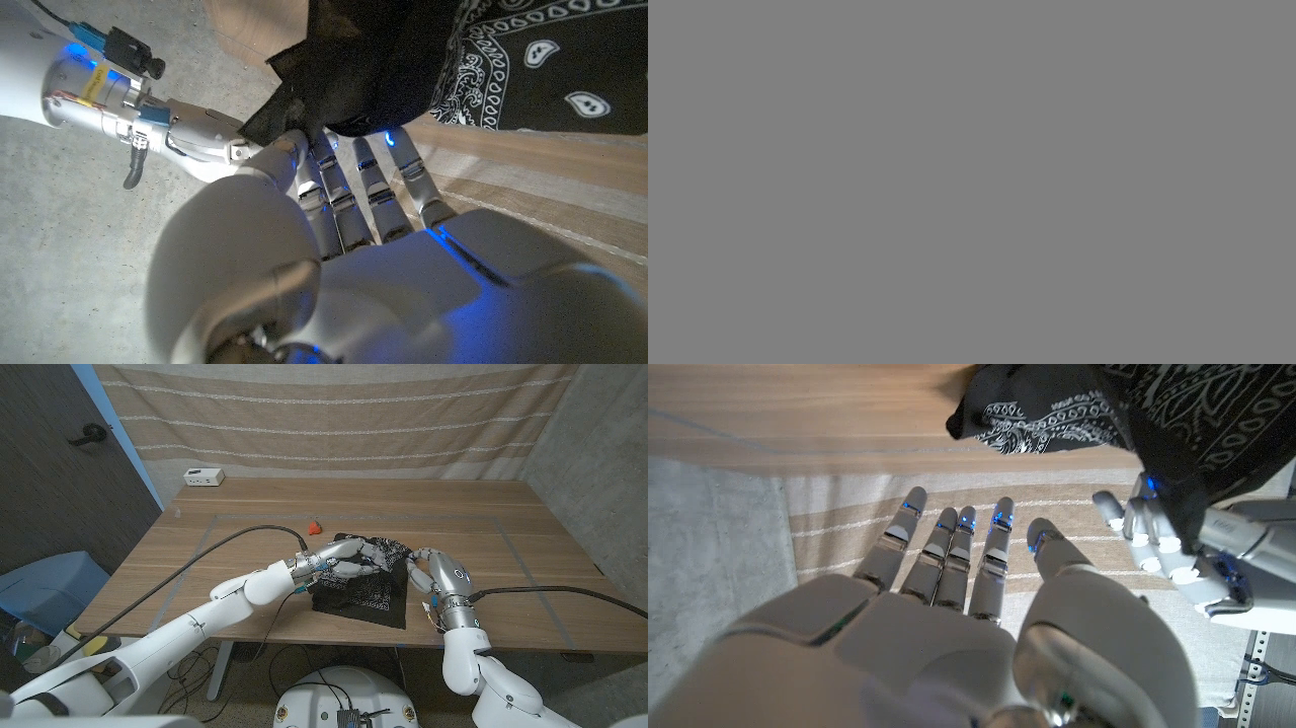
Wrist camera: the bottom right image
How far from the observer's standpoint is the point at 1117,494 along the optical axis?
0.74 meters

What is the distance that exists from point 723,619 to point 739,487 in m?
0.30

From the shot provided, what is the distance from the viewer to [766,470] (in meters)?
0.57

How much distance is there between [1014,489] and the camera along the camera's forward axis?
2.365 ft

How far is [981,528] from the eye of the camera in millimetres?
734

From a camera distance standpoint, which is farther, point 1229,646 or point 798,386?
point 1229,646

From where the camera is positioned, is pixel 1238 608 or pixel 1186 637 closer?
pixel 1238 608

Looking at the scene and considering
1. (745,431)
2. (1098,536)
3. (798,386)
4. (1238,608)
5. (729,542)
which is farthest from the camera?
(1098,536)

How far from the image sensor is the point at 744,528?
59.1 cm

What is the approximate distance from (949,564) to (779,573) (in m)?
0.83

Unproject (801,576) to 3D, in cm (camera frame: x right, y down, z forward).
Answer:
(-56.6, 6.6, 73.2)

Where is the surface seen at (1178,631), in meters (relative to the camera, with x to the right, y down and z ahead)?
(0.732, 0.259, 0.812)

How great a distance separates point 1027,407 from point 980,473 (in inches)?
19.41

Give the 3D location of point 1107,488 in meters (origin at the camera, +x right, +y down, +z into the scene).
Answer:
(0.428, -0.197, 0.736)

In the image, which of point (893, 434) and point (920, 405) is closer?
point (920, 405)

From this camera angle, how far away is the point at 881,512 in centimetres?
71.5

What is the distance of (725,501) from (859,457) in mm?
374

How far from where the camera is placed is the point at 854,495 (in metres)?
0.70

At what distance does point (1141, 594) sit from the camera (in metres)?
0.79

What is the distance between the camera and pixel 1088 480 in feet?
2.39

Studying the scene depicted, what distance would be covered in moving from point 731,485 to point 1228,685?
1.71 metres

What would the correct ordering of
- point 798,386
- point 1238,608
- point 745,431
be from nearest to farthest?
1. point 1238,608
2. point 798,386
3. point 745,431

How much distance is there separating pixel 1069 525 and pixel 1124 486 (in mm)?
211
